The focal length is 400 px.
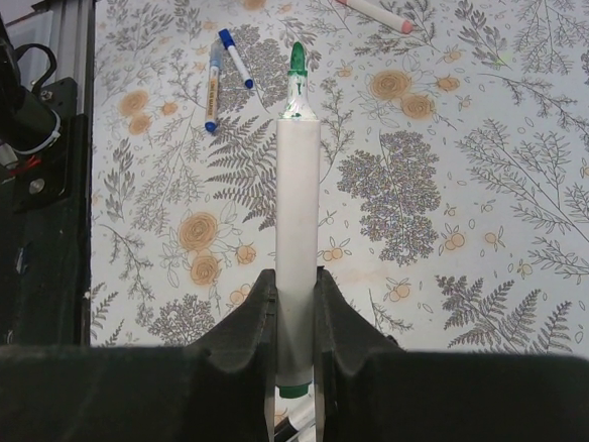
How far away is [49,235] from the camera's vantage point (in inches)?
16.53

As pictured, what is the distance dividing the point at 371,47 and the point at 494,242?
24.9 cm

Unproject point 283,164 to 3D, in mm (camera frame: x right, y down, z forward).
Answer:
(-3, -16, 117)

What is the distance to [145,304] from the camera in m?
0.351

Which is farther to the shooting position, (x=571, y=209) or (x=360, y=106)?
(x=360, y=106)

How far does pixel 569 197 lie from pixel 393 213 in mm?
134

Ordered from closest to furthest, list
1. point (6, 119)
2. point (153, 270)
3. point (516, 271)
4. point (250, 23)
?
point (516, 271) < point (153, 270) < point (6, 119) < point (250, 23)

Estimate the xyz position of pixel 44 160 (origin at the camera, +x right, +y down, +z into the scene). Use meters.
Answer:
(-0.291, -0.070, 0.465)

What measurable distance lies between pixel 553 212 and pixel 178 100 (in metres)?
0.397

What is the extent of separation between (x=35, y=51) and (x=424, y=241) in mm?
629

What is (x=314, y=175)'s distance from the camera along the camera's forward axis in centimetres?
11.9

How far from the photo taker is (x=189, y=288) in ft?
1.141

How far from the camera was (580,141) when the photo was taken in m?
0.319

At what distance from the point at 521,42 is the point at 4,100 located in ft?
1.693

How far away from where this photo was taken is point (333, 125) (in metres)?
0.391

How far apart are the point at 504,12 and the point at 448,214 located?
0.798 ft

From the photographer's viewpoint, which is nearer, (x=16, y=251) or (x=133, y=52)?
(x=16, y=251)

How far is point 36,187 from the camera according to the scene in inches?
17.53

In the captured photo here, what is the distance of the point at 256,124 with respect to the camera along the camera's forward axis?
41.6cm

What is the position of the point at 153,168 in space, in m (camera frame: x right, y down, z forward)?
(-0.150, -0.056, 0.425)

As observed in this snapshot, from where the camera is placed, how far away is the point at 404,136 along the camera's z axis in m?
0.364

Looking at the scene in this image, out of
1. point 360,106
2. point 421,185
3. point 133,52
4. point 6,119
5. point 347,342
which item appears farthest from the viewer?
point 133,52

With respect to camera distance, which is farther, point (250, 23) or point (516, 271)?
point (250, 23)
